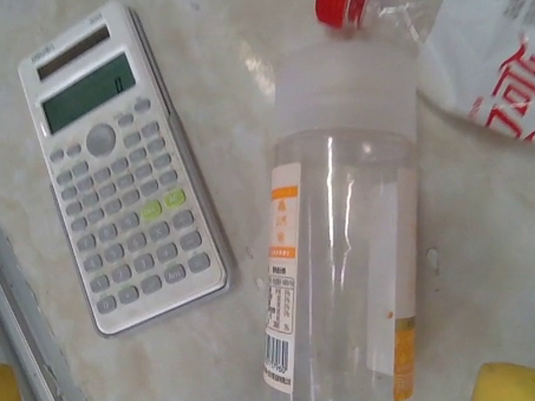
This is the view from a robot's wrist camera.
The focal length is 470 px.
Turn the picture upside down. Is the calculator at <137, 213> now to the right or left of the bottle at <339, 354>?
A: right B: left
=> A
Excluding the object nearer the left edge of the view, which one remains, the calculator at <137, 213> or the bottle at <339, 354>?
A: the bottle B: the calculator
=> A
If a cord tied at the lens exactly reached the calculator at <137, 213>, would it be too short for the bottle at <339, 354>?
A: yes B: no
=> B
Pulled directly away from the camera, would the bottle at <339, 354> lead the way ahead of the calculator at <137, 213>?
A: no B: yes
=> A
